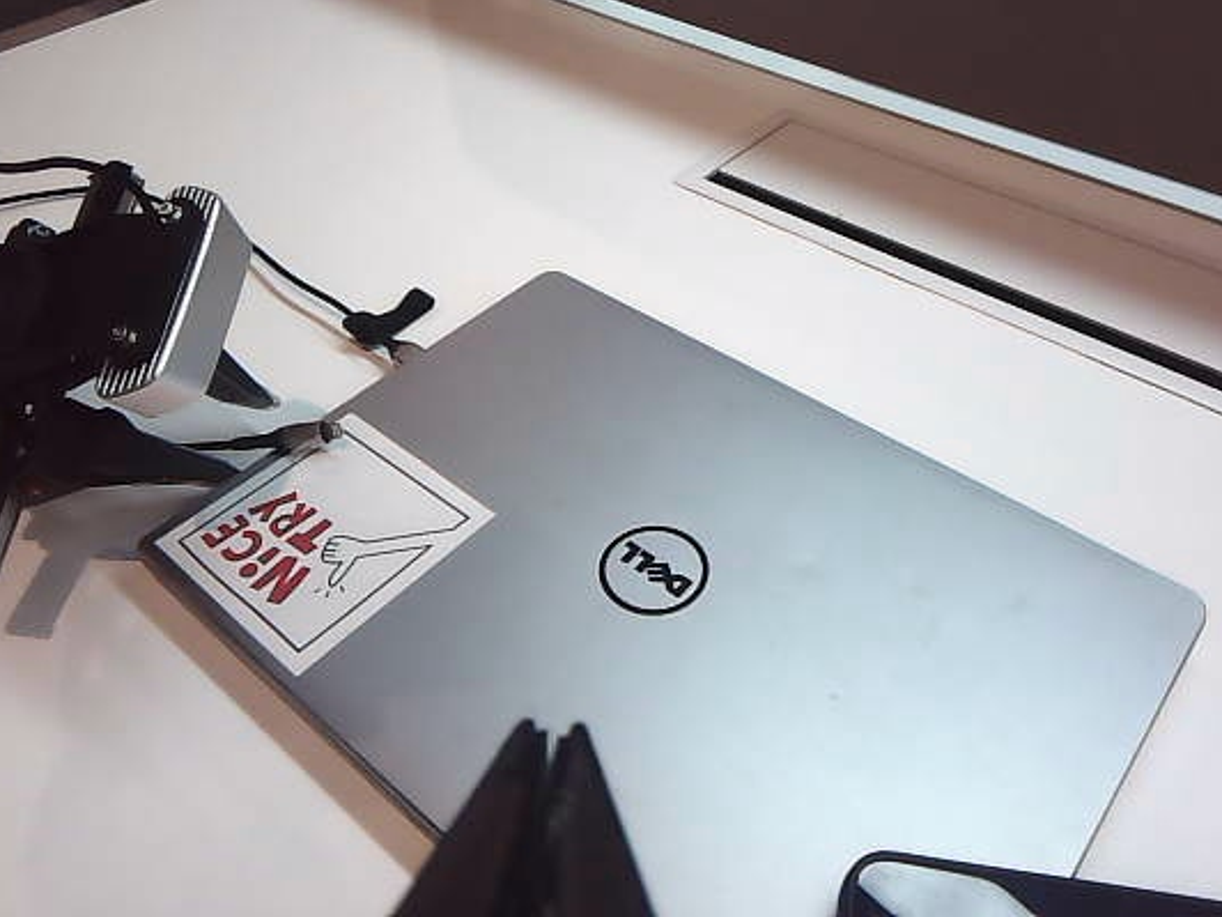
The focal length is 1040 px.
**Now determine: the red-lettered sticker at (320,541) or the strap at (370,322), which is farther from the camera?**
the strap

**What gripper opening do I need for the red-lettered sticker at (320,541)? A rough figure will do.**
9 cm

